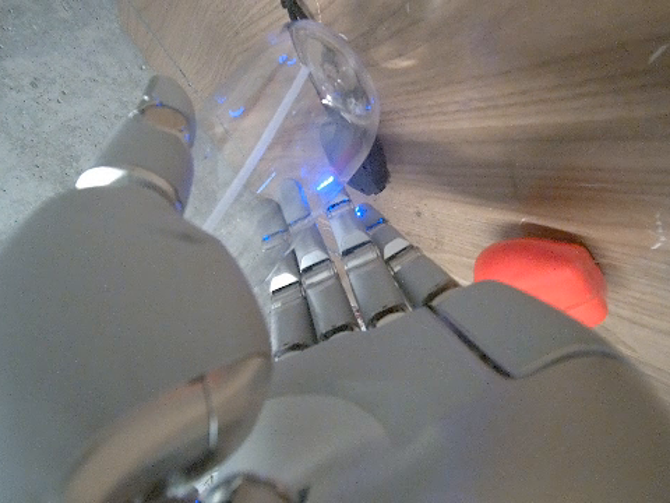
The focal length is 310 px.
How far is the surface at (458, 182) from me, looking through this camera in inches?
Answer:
7.8 inches.
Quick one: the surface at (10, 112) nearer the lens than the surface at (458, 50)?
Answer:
No.
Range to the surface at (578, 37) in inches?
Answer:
4.2 inches.
